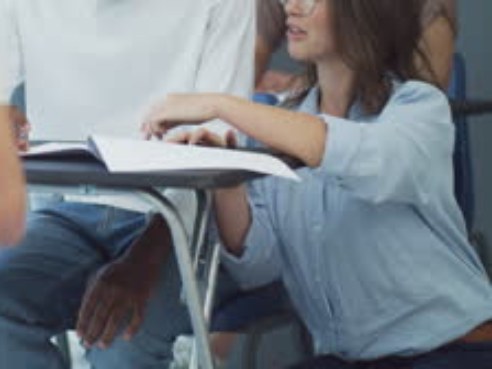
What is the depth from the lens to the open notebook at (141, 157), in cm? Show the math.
Opposite edges: (21, 152), (298, 176)
Actual span across the line of sight ≈ 35.4 cm
Span in pixels = sqrt((298 - 21)^2 + (176 - 152)^2) = 278 px
Focal length ≈ 2500 px
Depth = focal length * actual span / span in pixels = 2500 * 35.4 / 278 = 318.3 cm
